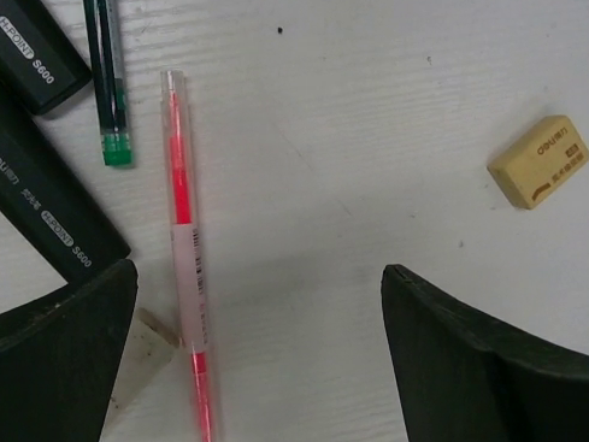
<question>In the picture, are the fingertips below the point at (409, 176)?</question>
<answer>yes</answer>
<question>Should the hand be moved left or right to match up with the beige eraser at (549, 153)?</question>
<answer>right</answer>
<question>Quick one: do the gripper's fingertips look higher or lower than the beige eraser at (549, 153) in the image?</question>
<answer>lower</answer>
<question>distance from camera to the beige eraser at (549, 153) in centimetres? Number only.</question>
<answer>17.7</answer>
